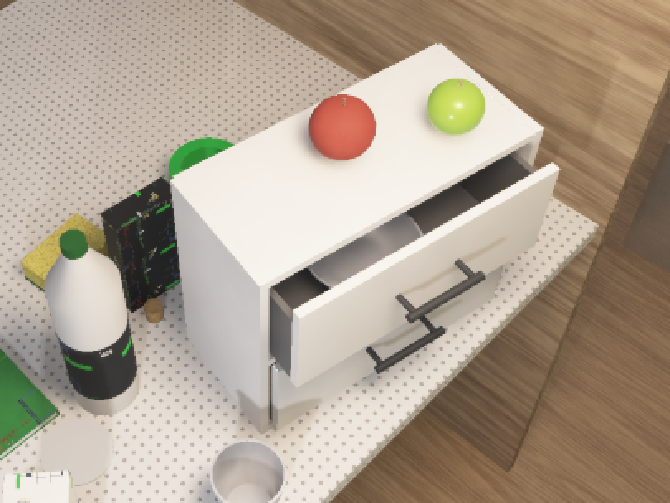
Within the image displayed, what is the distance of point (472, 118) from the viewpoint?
1.181 meters

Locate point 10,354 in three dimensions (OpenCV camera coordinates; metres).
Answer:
(-0.434, 0.140, 1.379)

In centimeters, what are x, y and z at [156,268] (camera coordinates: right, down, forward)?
(-23.9, 2.4, 140.1)

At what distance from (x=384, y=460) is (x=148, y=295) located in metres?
0.904

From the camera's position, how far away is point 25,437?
1302mm

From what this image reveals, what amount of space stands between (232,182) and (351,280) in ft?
0.578

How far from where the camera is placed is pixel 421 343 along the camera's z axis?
132.4 cm

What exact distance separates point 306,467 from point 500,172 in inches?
16.79

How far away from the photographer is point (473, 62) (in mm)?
1534

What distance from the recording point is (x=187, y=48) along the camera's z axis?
5.776 feet

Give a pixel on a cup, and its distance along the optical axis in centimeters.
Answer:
[248,482], 128.4 centimeters

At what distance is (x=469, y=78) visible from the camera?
1276 millimetres

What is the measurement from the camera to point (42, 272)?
4.642 ft

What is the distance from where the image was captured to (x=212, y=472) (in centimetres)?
120.1

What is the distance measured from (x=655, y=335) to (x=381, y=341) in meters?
1.245
